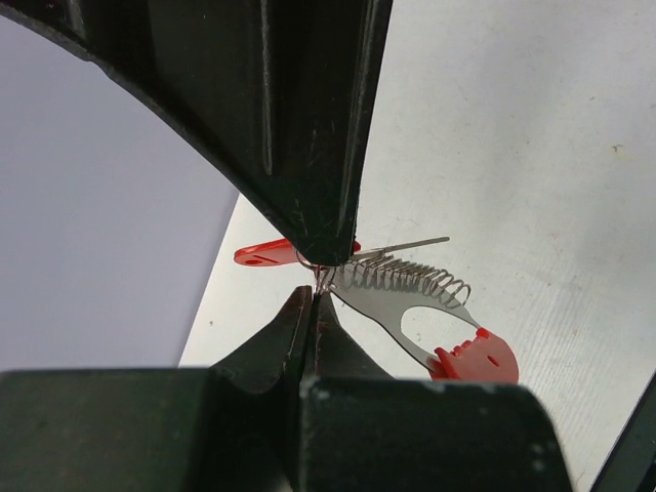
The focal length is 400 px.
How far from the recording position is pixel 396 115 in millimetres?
583

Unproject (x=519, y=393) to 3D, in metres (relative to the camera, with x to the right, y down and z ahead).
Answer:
(0.016, 0.012, 0.033)

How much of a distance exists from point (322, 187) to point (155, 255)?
0.723 metres

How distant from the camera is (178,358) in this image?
0.872 metres

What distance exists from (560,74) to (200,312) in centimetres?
73.4

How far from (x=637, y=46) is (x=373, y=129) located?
31.8 cm

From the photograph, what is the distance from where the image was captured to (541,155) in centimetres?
44.0

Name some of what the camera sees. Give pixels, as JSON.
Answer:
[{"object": "silvery coil", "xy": [410, 277]}]

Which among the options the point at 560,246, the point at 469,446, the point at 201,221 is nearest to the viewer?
the point at 469,446

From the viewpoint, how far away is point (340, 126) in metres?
0.093

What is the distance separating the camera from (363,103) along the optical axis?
8.9 cm

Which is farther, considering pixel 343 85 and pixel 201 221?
pixel 201 221

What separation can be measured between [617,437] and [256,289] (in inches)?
21.47

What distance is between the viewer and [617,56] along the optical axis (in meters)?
0.405

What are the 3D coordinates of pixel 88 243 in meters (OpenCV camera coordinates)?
(-0.395, -0.012, 0.666)

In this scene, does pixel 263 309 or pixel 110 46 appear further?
pixel 263 309

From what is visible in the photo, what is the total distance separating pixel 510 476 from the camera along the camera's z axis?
0.094 feet

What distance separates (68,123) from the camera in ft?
1.928
